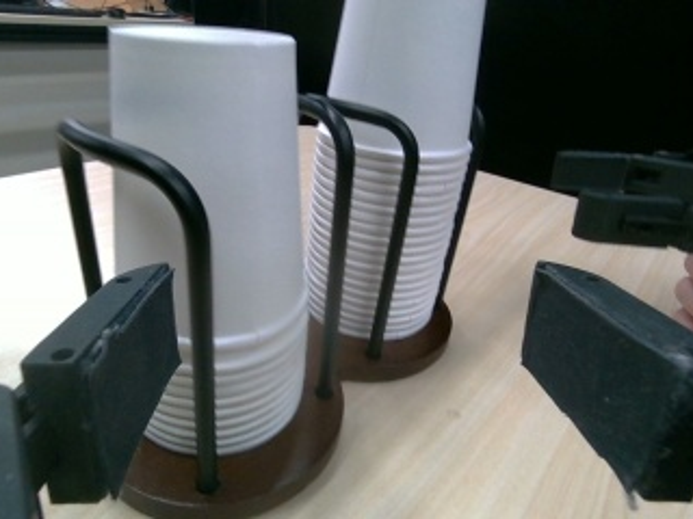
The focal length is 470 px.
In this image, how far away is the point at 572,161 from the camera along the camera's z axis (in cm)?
29.8

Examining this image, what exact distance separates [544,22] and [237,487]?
2.273ft

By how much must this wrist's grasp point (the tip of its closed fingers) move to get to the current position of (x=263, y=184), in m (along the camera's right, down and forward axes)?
(-0.025, -0.029, 0.025)

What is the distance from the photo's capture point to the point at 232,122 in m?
0.125

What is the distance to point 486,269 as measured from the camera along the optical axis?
35.9cm

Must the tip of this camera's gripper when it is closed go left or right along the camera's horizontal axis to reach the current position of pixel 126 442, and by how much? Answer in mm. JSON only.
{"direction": "left", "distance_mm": 35}

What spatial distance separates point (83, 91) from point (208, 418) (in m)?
1.726

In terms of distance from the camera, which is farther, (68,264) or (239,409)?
(68,264)

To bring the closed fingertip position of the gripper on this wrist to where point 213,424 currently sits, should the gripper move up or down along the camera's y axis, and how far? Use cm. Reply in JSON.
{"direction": "down", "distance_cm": 4.6}

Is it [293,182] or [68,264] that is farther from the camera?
[68,264]

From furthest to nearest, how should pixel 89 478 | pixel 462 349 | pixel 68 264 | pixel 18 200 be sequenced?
pixel 18 200 → pixel 68 264 → pixel 462 349 → pixel 89 478

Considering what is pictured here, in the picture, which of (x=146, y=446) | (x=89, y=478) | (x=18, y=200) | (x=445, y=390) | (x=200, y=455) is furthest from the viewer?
(x=18, y=200)

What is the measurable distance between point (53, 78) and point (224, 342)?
1.675 m

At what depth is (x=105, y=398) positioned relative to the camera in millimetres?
64

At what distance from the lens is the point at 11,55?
1302 mm

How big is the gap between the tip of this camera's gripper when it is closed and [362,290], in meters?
0.120

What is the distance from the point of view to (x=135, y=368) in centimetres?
7.5

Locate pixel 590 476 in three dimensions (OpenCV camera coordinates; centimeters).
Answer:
(10.0, 9.0, 20.3)

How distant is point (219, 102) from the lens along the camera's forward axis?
0.122 m

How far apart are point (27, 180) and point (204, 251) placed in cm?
40.7

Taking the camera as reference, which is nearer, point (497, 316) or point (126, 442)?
point (126, 442)

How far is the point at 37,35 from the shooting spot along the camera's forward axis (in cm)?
106.6

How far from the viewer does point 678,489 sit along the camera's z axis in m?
0.070

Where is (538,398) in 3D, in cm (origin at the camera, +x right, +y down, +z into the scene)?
(9.4, 6.9, 24.1)

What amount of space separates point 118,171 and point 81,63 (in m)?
1.680

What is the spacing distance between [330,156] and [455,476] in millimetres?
147

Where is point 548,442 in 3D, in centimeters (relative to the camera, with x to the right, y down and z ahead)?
(9.0, 8.2, 21.7)
